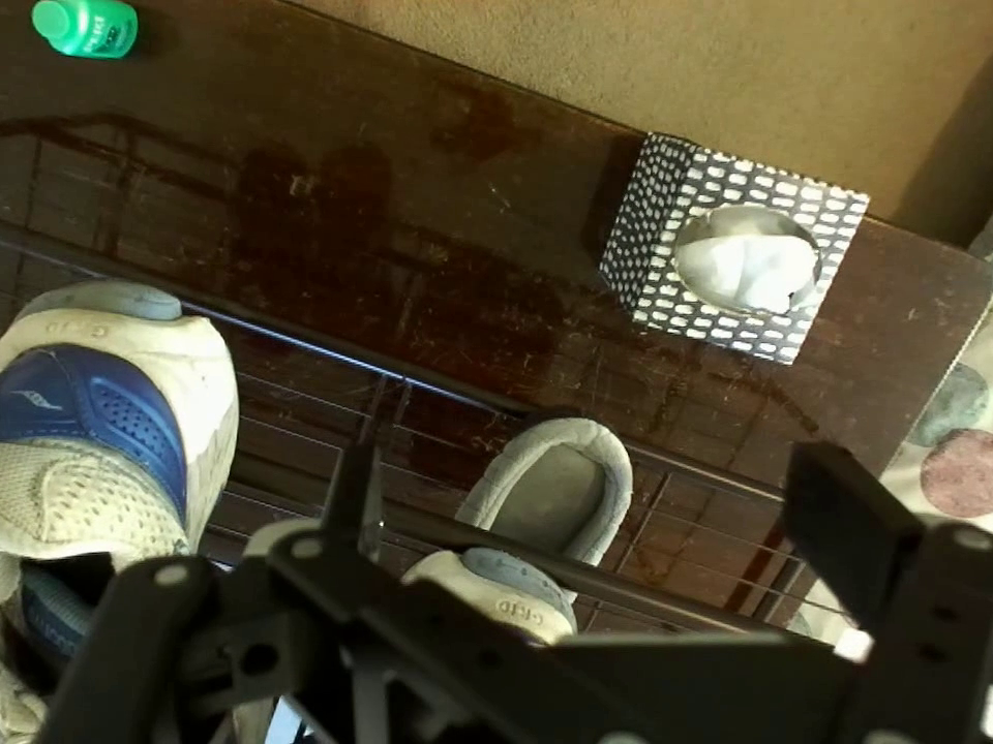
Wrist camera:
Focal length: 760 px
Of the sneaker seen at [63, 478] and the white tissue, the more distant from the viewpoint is the white tissue.
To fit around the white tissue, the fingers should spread 7.8cm.
